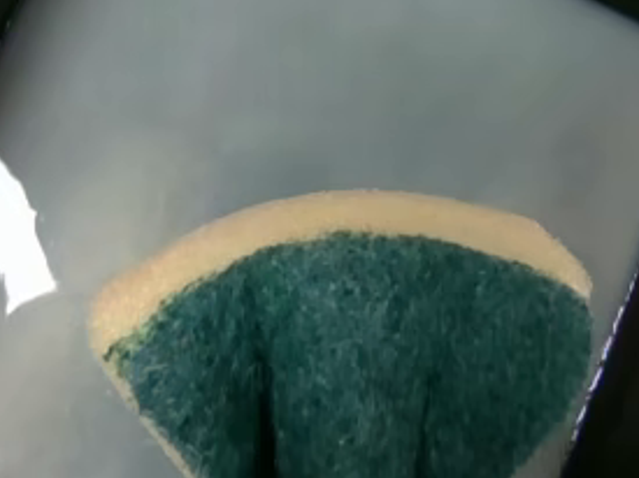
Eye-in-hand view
Compute the norm of the vector from the spot at (54, 332) to the spot at (465, 22). I need it in metres.
=> Approximately 0.130 m
What is the depth value of the spot at (54, 332)? I need it in metres.
=> Approximately 0.182 m
How far apart, point to point, are the spot at (33, 423) and the spot at (279, 416)? I need it in metres.
=> Approximately 0.119 m
From this vantage point, how far off is the spot at (279, 416)? I need it in metres.
=> Approximately 0.081 m
